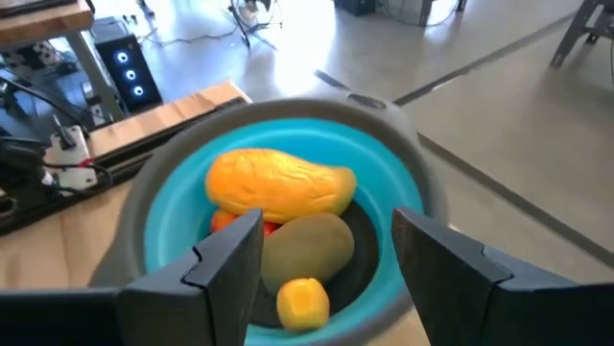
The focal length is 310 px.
Distance from camera: which is greater, the spot at pixel (338, 83) or the elongated orange-yellow fruit @ (278, 183)?
Answer: Of the spot at pixel (338, 83) and the elongated orange-yellow fruit @ (278, 183), the more remote from the camera is the spot at pixel (338, 83).
Distance from camera: which is greater, the spot at pixel (440, 54) or the spot at pixel (530, 166)?
Answer: Of the spot at pixel (440, 54) and the spot at pixel (530, 166), the more remote from the camera is the spot at pixel (440, 54).
Distance from camera: which is greater, the spot at pixel (260, 52) or the spot at pixel (278, 135)?
Answer: Of the spot at pixel (260, 52) and the spot at pixel (278, 135), the more remote from the camera is the spot at pixel (260, 52).
Distance from camera: which is greater, the spot at pixel (105, 203) or the spot at pixel (444, 97)?
Answer: Of the spot at pixel (105, 203) and the spot at pixel (444, 97), the more remote from the camera is the spot at pixel (444, 97).
need distance the spot at pixel (440, 54) to the elongated orange-yellow fruit @ (278, 183)
Answer: Straight-line distance, the spot at pixel (440, 54) to the elongated orange-yellow fruit @ (278, 183): 9.3 ft.
In three-dimensional space, how far apart are the spot at pixel (278, 135) and the spot at pixel (444, 97)?
Answer: A straight line from the spot at pixel (278, 135) to the spot at pixel (444, 97) would be 7.2 ft long.
